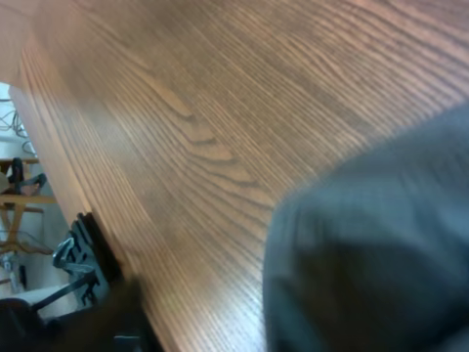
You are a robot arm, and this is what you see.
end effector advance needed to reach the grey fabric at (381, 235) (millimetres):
88
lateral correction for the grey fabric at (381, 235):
right
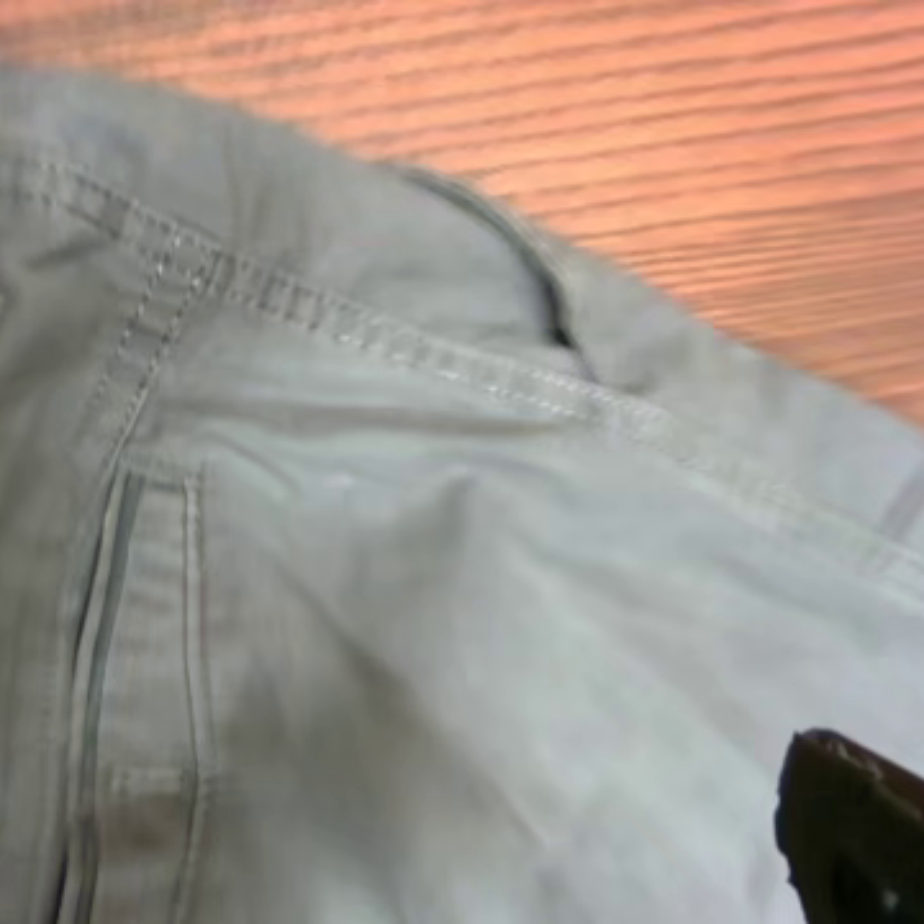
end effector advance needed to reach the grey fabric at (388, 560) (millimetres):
109
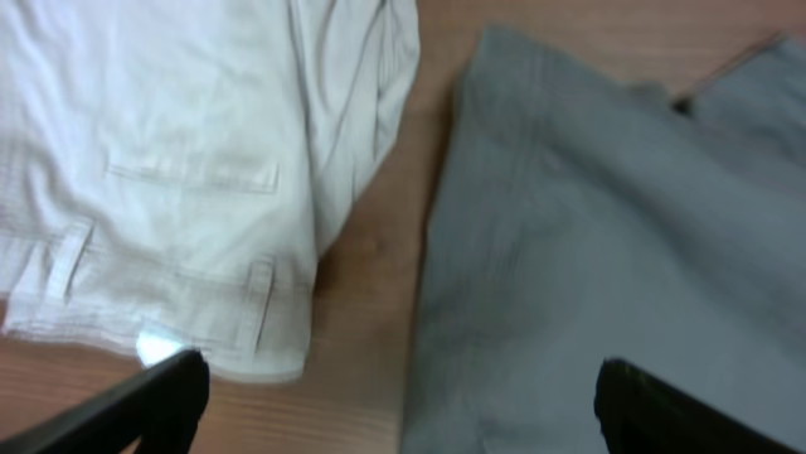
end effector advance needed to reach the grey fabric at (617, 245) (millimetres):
161
